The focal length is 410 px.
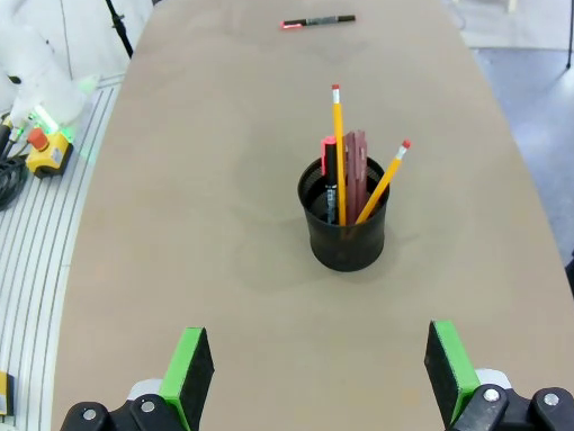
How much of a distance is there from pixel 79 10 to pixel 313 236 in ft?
5.492

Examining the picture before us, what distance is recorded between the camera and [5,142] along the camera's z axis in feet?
2.807

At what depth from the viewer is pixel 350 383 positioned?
366 mm

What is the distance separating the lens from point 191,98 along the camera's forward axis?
615mm

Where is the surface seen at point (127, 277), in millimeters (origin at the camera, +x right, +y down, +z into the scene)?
(-192, 74, 465)

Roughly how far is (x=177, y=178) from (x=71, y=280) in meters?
0.196

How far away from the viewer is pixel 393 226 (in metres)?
0.446

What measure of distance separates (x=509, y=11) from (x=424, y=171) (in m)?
2.411

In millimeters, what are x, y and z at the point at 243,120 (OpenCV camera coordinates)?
(-62, -134, 568)

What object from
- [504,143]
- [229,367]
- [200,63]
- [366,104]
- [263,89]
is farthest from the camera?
[200,63]

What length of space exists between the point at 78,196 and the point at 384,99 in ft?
1.932

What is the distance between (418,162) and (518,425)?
1.407 ft

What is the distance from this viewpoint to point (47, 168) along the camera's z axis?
762 mm

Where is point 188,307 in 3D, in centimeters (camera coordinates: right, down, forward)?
(-10.9, 10.0, 43.3)

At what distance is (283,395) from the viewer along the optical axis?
0.369 m

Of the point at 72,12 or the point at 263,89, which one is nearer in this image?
the point at 263,89

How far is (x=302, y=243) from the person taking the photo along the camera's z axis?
453 millimetres

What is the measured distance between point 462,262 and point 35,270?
0.704m

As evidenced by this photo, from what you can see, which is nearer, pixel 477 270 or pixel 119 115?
pixel 477 270

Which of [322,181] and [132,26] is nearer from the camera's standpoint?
[322,181]

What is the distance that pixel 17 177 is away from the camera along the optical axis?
772 mm

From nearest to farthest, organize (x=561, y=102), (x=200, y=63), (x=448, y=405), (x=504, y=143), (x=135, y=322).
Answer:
(x=448, y=405) → (x=135, y=322) → (x=504, y=143) → (x=200, y=63) → (x=561, y=102)

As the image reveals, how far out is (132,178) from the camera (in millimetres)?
548
